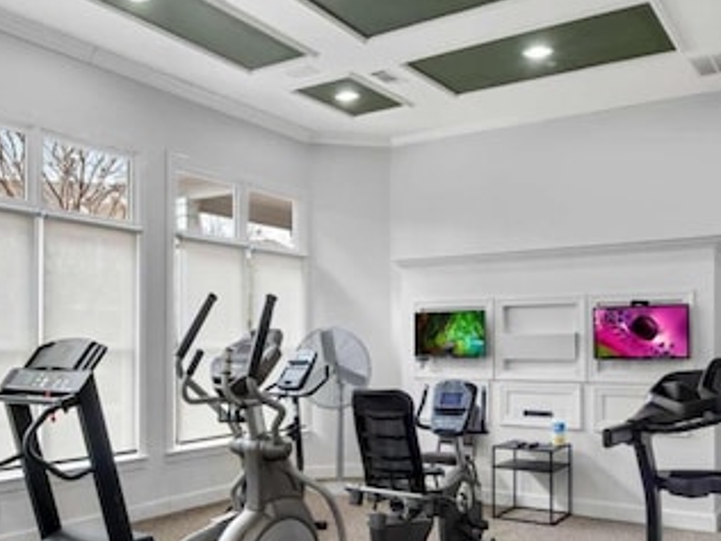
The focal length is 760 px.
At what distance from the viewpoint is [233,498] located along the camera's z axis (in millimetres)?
3565

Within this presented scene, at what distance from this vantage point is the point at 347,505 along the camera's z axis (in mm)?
6730

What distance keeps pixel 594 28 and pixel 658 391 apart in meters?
3.22

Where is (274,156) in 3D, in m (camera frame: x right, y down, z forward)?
(-0.86, -1.12, 7.67)

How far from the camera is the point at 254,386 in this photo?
346 cm

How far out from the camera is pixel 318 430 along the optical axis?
771cm

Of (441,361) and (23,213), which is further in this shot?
(441,361)

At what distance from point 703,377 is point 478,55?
356cm

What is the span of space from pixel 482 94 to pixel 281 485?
4603mm

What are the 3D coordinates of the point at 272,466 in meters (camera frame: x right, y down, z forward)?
(-0.41, 0.92, 3.48)

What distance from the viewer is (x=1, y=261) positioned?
5209mm

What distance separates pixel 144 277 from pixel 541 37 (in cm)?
358

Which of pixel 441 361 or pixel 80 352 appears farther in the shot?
pixel 441 361

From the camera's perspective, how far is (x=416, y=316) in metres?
7.44

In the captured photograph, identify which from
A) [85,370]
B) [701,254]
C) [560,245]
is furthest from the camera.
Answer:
[560,245]

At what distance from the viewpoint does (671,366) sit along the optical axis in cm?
621

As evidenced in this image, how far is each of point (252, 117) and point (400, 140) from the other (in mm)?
1742

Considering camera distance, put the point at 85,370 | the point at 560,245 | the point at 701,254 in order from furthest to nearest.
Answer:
the point at 560,245 → the point at 701,254 → the point at 85,370

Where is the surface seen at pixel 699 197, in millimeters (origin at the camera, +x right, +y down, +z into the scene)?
(2954, -622, 6821)

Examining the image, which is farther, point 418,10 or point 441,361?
point 441,361

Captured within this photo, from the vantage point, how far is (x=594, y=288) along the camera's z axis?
263 inches

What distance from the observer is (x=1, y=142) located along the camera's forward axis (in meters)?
5.36

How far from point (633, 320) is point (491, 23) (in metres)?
2.69
